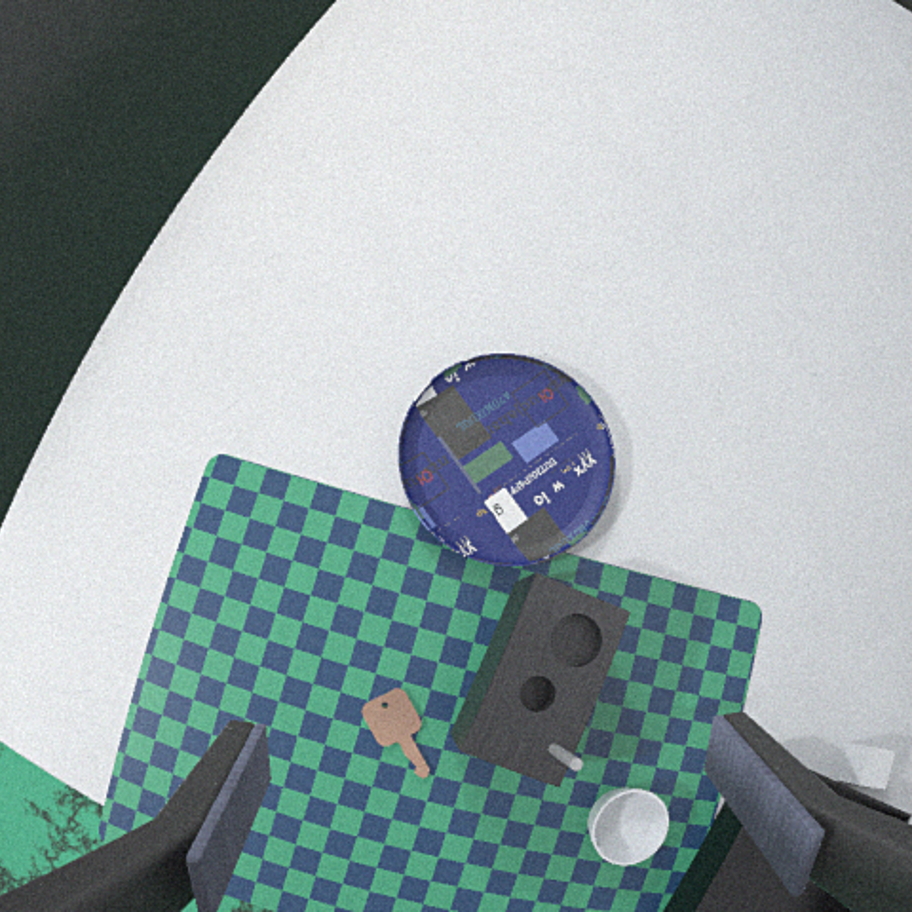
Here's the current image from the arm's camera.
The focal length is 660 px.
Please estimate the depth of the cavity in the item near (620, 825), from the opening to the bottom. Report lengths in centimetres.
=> 1.6
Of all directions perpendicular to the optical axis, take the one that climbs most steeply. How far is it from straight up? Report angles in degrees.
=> 74
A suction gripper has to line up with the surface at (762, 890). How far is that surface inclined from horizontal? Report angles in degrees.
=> 0
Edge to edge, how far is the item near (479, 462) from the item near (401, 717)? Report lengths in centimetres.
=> 8.5
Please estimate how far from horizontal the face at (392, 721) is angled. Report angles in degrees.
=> 0
